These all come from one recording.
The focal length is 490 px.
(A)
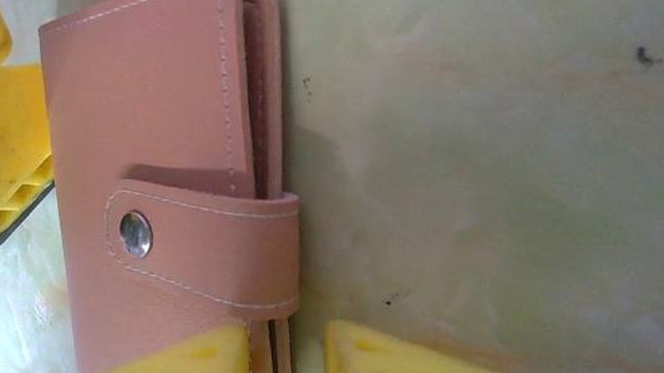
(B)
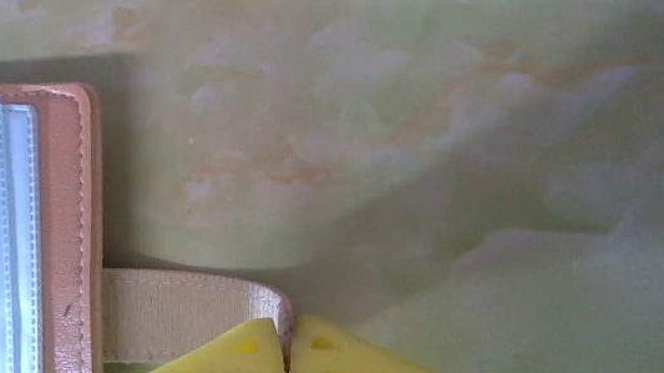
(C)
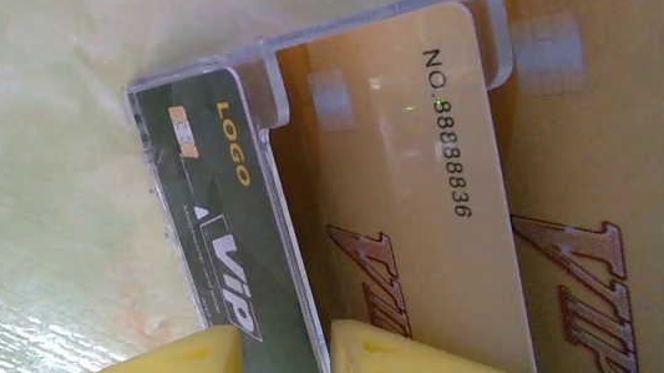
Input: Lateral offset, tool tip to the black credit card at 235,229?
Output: Left: 10 millimetres.
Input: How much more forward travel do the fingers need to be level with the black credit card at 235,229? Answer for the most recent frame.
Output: 12 millimetres.
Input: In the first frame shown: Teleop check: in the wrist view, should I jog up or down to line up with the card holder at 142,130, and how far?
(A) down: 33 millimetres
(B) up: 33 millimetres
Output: (B)
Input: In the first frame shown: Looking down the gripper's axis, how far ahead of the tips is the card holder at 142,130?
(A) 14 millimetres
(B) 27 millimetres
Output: (B)
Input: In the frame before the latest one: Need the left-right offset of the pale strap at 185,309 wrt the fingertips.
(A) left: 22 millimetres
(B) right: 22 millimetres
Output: (A)
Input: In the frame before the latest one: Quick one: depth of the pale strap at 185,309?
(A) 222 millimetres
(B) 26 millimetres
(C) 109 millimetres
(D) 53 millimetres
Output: (C)
